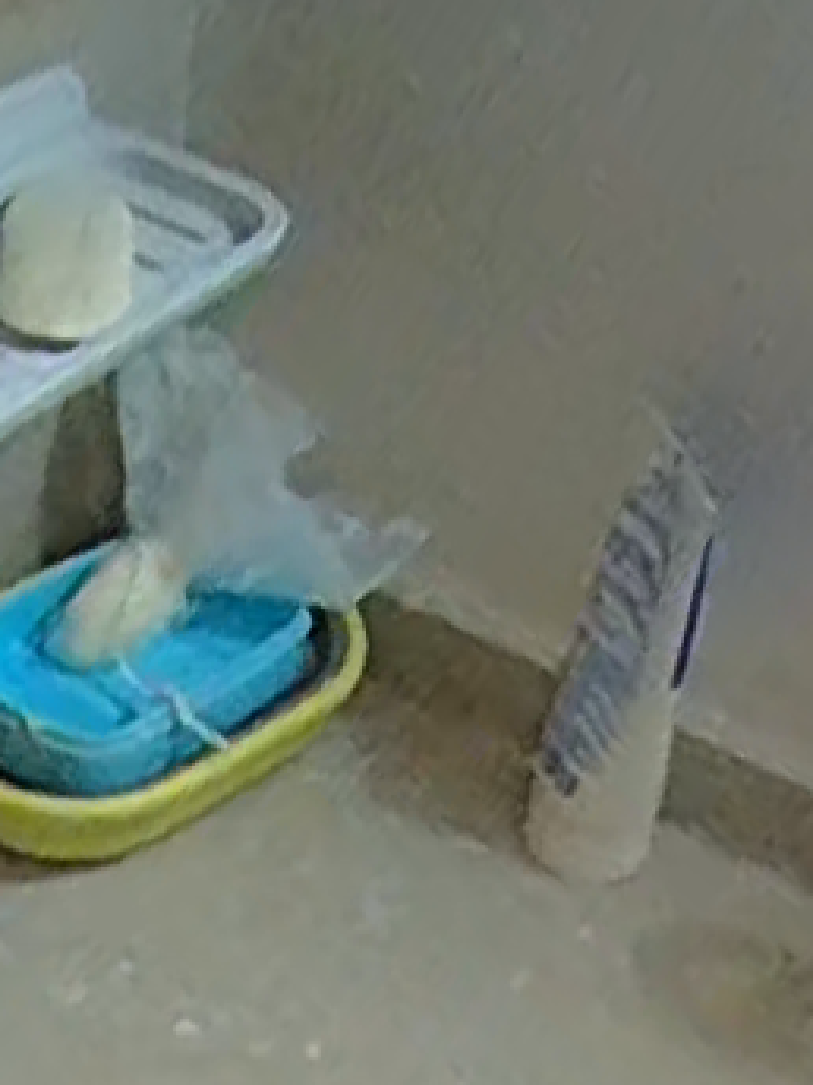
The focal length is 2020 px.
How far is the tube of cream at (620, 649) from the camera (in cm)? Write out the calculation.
Opposite edges: (667, 424), (576, 882)
True size ≈ 13.8 cm
Apparent size = √((667 - 576)² + (882 - 424)²) = 467 px
Depth = focal length × true size / apparent size = 2020 × 13.8 / 467 = 59.7 cm
